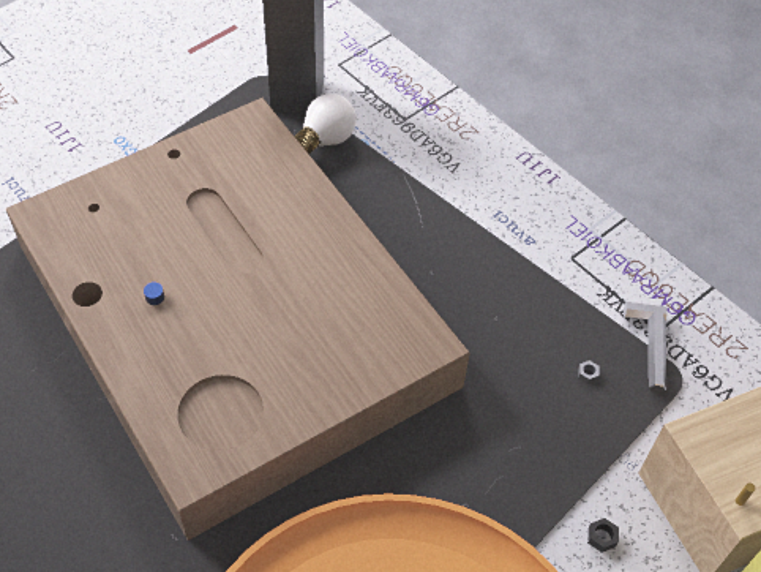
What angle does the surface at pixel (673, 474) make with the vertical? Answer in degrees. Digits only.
0

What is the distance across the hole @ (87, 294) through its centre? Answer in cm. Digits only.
1.5

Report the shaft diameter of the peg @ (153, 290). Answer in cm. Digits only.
1.0

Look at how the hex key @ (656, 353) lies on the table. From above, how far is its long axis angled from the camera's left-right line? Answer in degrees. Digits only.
83

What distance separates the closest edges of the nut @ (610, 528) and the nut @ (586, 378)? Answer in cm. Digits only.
7.5

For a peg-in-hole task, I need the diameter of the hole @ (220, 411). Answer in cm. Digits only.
4.0

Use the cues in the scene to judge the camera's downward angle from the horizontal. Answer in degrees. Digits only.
54

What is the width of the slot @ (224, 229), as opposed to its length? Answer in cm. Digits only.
1.9

